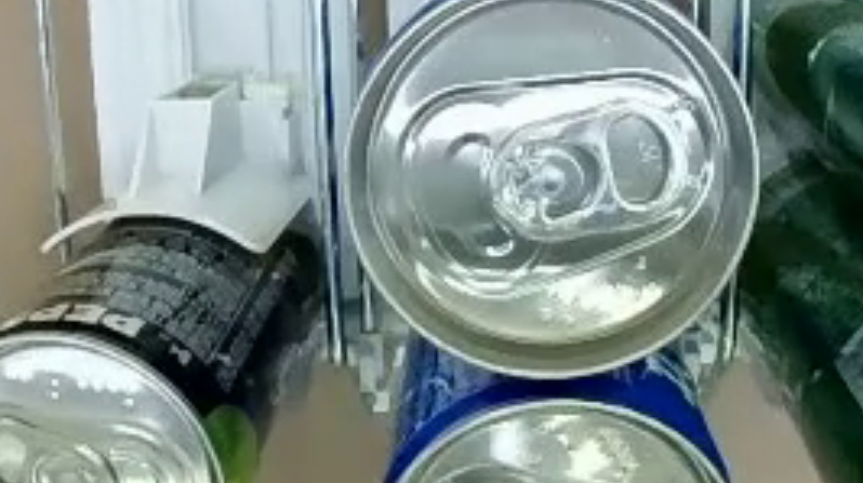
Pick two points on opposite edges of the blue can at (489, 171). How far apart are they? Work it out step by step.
True span ≈ 5.0 cm
Edges: (345, 171), (757, 171)
Span in pixels = 757 - 345 = 412 px
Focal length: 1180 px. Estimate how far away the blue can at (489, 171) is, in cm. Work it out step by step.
Depth = focal length * true span / span in pixels = 1180 * 5.0 / 412 = 14.3 cm
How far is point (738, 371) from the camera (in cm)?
30.1
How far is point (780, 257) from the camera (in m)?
0.242
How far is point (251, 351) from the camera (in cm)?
20.1
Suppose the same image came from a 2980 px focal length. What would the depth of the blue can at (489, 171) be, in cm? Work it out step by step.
Depth = focal length * true span / span in pixels = 2980 * 5.0 / 412 = 36.2 cm
